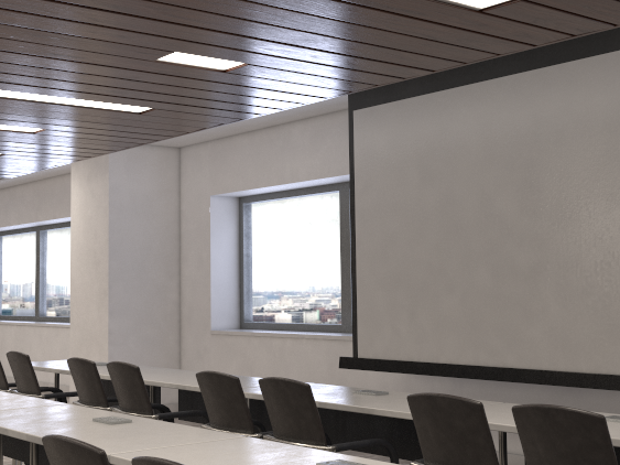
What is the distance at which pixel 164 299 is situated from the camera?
10.7 m

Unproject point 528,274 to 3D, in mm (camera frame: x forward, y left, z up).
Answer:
(6289, -1404, -272)

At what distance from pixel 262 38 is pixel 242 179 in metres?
5.57

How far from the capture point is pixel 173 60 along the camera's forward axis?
482 cm

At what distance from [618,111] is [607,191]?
1.56ft

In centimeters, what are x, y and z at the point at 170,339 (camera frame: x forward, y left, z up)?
(1068, 152, -117)

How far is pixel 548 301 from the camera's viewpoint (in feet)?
20.2

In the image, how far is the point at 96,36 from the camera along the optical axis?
14.2ft

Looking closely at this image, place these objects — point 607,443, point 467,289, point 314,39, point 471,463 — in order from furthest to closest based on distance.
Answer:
point 467,289 → point 314,39 → point 471,463 → point 607,443

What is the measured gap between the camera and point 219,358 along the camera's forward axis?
10.2 m

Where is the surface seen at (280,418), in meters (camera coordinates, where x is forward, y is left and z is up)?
(4.54, 0.14, -0.85)

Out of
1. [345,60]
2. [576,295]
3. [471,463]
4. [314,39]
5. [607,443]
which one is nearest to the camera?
[607,443]

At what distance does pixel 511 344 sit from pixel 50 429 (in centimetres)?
336

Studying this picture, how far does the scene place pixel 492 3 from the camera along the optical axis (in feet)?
12.9

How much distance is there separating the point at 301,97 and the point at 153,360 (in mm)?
5499

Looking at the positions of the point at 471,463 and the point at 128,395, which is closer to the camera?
the point at 471,463

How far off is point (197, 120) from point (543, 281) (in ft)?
8.15

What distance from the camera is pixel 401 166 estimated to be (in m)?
7.22

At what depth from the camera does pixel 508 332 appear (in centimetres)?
641

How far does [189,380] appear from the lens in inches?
239

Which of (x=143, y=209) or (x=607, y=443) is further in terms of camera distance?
(x=143, y=209)

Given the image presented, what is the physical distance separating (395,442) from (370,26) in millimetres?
2231

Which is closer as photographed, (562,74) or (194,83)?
(194,83)
